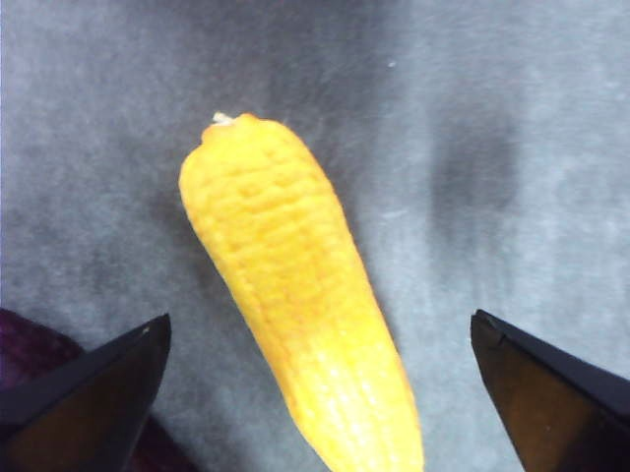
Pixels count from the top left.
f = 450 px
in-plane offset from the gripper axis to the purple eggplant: left: 87 millimeters; down: 8 millimeters
